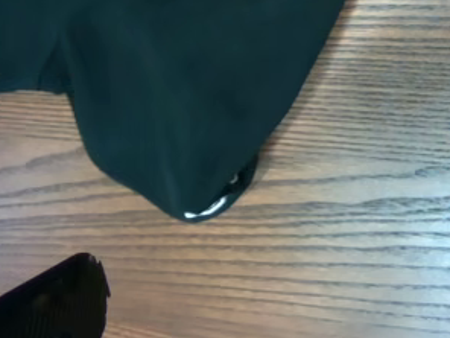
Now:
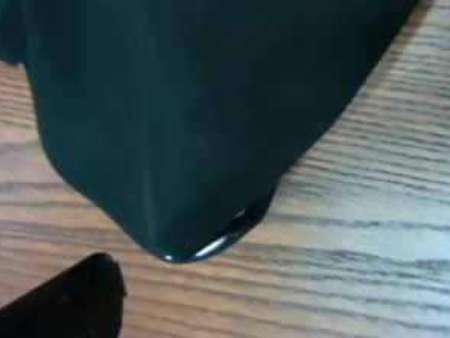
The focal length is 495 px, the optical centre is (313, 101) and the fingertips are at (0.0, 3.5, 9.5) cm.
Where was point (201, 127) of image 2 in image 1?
[200, 123]
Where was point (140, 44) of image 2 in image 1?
[151, 69]
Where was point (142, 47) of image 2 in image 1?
[153, 71]
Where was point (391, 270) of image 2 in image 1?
[346, 211]
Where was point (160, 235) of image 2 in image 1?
[179, 201]
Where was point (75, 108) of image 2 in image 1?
[110, 118]
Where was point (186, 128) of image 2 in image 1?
[189, 125]
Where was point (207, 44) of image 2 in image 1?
[198, 64]
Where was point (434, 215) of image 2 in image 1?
[371, 168]
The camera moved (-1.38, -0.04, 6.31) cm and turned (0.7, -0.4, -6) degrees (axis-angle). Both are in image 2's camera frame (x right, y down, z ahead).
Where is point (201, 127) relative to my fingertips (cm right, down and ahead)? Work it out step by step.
Same point in image 1: (200, 123)
Lens distortion: small, but there's too little parallax to triangulate reliably
Depth ≈ 14.9 cm
Right of the camera = (x − centre x) × depth ÷ focal length = (201 − 313) × 14.9 ÷ 495 = -3.4 cm
Down from the camera = (y − centre y) × depth ÷ focal length = (127 − 101) × 14.9 ÷ 495 = 0.8 cm
Offset = (right, down, depth) − fingertips = (-3.4, 0.8, 14.9) − (0.0, 3.5, 9.5) = (-3.4, -2.7, 5.4) cm
Is that point where the fingertips would close? no
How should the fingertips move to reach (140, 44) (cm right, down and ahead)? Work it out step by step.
Same point in image 1: (151, 69)
Lens distortion: small
With the camera's turn undone = (151, 69) rotated by (-0.7, 0.4, 6) degrees = (159, 59)
Disparity in x = 159 − 140 = 19 px
Pixels from centre = 159 − 313 = -154 px
Depth = (focal length × move right − pixels from centre × move ahead) ÷ disparity = (495 × (-1.38) − (-154) × 6.31) ÷ 19 = (-683.1 − (-971.74)) ÷ 19 = 288.64 ÷ 19 = 15.2 cm
Right of the camera = (x − centre x) × depth ÷ focal length = (140 − 313) × 15.2 ÷ 495 = -5.3 cm
Down from the camera = (y − centre y) × depth ÷ focal length = (44 − 101) × 15.2 ÷ 495 = -1.8 cm
Offset = (right, down, depth) − fingertips = (-5.3, -1.8, 15.2) − (0.0, 3.5, 9.5) = (-5.3, -5.3, 5.7) cm
Is that point where the fingertips would close? no
